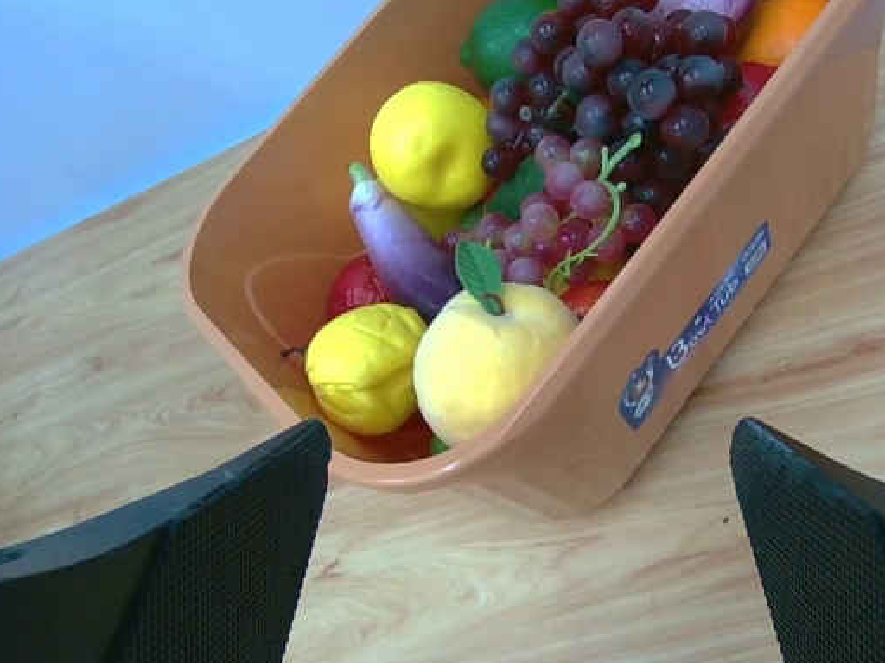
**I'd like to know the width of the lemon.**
0.067 metres.

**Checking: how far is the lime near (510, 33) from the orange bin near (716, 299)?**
0.200 metres.

